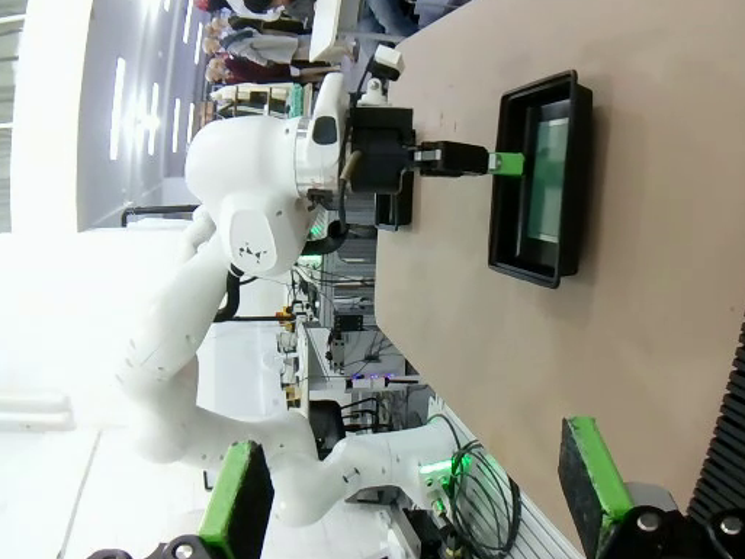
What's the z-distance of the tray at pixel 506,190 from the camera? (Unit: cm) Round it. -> 55
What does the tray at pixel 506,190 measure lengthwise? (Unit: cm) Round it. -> 20
